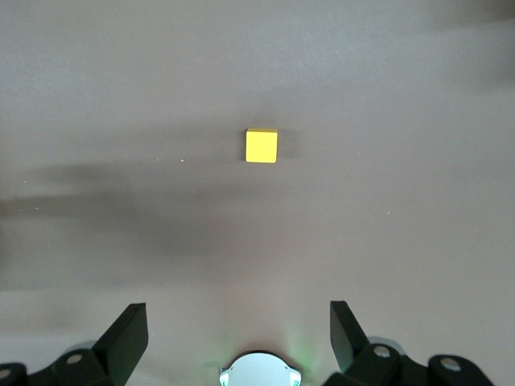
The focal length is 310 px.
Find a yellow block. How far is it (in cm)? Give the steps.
Pixel: (261, 140)
Edge pixels: (261, 161), (262, 128)
Size in the image = √((262 - 261)² + (161 - 128)²) = 33 px
Real size ≈ 5.5 cm
Distance from the camera = focal length × real size / size in the image = 310 × 5.5 / 33 = 51.7 cm
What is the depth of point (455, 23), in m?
0.47
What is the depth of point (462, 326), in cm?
66.0
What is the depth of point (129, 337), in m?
0.13
